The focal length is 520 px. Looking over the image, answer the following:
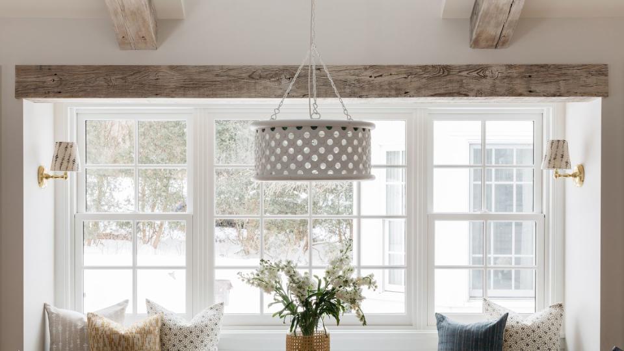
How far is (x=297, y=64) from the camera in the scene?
2.96 metres

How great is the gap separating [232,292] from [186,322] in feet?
1.31

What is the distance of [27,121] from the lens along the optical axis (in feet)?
9.79

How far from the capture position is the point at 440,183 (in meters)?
3.55

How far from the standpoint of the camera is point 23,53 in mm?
2938

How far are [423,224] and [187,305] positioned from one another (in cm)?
166

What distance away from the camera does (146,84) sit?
2910 mm

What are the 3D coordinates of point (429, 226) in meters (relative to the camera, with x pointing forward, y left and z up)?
(3.50, -0.79, -0.34)

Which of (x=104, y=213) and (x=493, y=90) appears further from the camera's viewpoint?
(x=104, y=213)

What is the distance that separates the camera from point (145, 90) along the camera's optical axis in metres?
2.91

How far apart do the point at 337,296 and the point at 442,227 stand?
1218mm

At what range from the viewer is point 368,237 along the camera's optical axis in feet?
11.7

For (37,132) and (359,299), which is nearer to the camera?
(359,299)

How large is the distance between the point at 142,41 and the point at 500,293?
109 inches

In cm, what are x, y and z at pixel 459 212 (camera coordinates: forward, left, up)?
(354, -100, -25)

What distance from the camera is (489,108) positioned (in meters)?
3.50

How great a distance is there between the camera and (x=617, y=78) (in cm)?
293

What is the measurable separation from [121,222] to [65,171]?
614 mm

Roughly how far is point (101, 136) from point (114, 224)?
599mm

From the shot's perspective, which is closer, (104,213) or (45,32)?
(45,32)

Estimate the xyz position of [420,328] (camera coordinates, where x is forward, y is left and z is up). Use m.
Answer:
(3.50, -0.73, -1.03)
